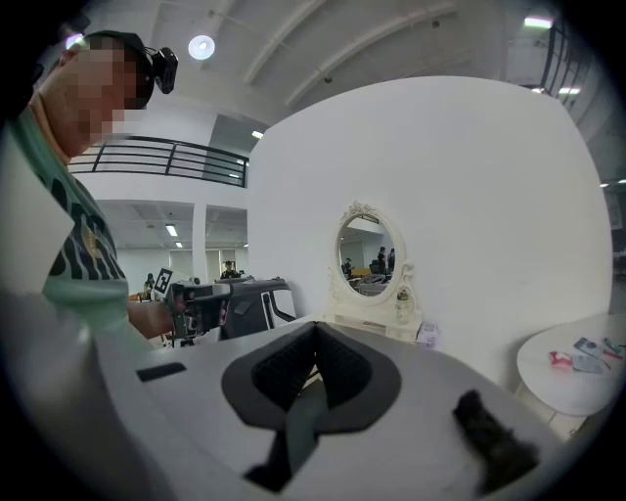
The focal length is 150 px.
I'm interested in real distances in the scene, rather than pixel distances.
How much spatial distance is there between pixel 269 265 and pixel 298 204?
3.233 feet

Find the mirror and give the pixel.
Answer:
(367,254)

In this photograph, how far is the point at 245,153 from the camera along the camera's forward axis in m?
3.691

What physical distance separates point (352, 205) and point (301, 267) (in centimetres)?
78.8

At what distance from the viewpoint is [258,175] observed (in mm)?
2373

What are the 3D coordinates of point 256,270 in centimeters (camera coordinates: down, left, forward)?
(32.2, 101.3, 238.7)

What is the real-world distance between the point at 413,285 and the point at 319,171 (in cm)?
118.2

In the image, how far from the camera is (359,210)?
0.964 meters

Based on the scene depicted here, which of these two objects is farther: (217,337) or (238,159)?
(238,159)

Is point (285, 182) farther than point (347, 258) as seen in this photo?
Yes

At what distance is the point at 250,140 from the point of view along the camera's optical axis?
370.8 cm

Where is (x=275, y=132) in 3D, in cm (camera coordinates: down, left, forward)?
(-196.1, 68.3, 201.0)

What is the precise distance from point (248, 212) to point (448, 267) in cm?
298.6

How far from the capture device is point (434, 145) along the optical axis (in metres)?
0.608

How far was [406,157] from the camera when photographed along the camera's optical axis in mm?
731

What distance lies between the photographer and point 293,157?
1.574 m

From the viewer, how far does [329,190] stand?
3.877 ft

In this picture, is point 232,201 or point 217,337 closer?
point 217,337
